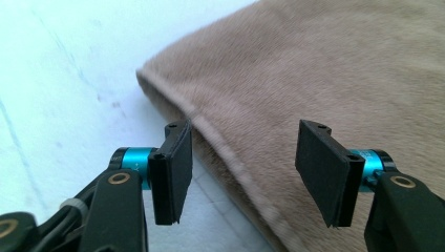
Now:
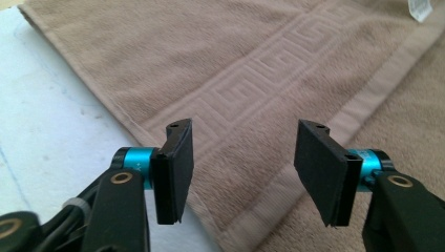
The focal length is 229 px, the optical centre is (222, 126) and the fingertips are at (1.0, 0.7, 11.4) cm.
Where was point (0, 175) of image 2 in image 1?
[12, 160]
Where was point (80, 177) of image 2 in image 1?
[93, 169]
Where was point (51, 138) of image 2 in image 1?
[66, 123]
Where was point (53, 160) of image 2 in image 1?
[66, 147]
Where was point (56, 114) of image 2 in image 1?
[71, 99]
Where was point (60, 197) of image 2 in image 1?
[71, 188]
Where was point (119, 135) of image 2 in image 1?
[136, 125]
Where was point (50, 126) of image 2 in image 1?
[65, 111]
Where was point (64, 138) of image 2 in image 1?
[79, 124]
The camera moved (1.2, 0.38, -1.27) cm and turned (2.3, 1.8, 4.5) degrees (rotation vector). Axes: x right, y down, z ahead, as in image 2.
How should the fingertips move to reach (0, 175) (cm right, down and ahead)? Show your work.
Same point in image 1: (12, 160)
Lens distortion: small
Corrected for the turn = (12, 160) rotated by (-2.3, -1.8, -4.5) degrees = (0, 188)
Shift in y = 188 - 175 = 13 px
Pixels from centre = 188 - 126 = 62 px
Depth = (focal length * move down - pixels from centre * move ahead) / shift = (229 * 0.38 - 62 * (-1.27)) / 13 = (87.02 - (-78.74)) / 13 = 165.76 / 13 = 12.8 cm
Right of the camera = (x - centre x) * depth / focal length = (0 - 222) * 12.8 / 229 = -12.4 cm
Down from the camera = (y - centre y) * depth / focal length = (175 - 126) * 12.8 / 229 = 2.7 cm
Offset = (right, down, depth) - fingertips = (-12.4, 2.7, 12.8) - (1.0, 0.7, 11.4) = (-13.4, 2.0, 1.4) cm
Is that point where the fingertips would close? no
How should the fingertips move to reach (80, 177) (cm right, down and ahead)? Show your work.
Same point in image 1: (93, 169)
Lens distortion: small
Corrected for the turn = (93, 169) rotated by (-2.3, -1.8, -4.5) degrees = (86, 190)
Shift in y = 190 - 177 = 13 px
Pixels from centre = 190 - 126 = 64 px
Depth = (focal length * move down - pixels from centre * move ahead) / shift = (229 * 0.38 - 64 * (-1.27)) / 13 = (87.02 - (-81.28)) / 13 = 168.3 / 13 = 12.9 cm
Right of the camera: about -8.1 cm
Down from the camera: about 3.0 cm
Offset = (right, down, depth) - fingertips = (-8.1, 3.0, 12.9) - (1.0, 0.7, 11.4) = (-9.1, 2.3, 1.5) cm
Is that point where the fingertips would close? no
